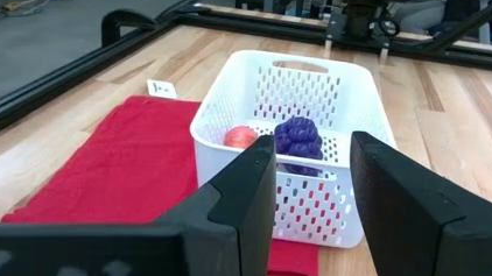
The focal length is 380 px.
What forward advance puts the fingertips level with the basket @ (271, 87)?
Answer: 33.3 cm.
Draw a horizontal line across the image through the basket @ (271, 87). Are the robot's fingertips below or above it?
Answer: Below.
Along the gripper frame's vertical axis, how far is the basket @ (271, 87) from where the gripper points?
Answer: Down: 10.5 cm.
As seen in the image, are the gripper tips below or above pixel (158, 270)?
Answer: Above.
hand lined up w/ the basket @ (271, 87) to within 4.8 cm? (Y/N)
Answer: N.
